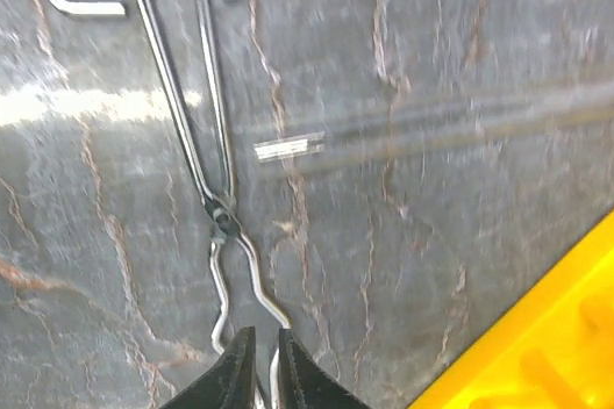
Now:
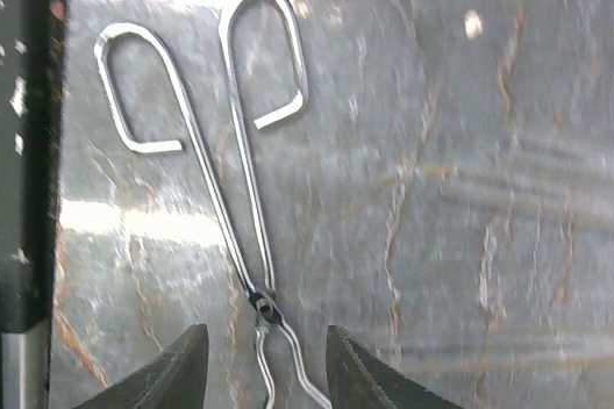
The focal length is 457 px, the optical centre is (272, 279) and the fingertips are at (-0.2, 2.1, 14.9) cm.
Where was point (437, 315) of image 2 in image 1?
[328, 98]
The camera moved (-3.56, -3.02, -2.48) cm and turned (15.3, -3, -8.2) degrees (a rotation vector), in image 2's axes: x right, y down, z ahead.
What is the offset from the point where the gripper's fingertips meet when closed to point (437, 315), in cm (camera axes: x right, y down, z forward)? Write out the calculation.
In image 1: (328, 98)
Lens distortion: small
With the camera's turn undone = (328, 98) rotated by (-15.3, 3, 8.2) degrees = (364, 238)
Shift in y = 238 − 315 = -77 px
Pixels from centre = 238 − 279 = -41 px
Depth = (focal length × move down − pixels from centre × move ahead) ÷ shift = (457 × (-3.02) − (-41) × (-2.48)) ÷ (-77) = (-1380.14 − 101.68) ÷ (-77) = -1481.82 ÷ (-77) = 19.2 cm
Right of the camera = (x − centre x) × depth ÷ focal length = (437 − 272) × 19.2 ÷ 457 = 6.9 cm
Down from the camera = (y − centre y) × depth ÷ focal length = (315 − 279) × 19.2 ÷ 457 = 1.5 cm
From the fingertips = (right, down, depth) − fingertips = (6.9, 1.5, 19.2) − (-0.2, 2.1, 14.9) = (7.1, -0.6, 4.3) cm
If I closed now, would that point be between the fingertips? no
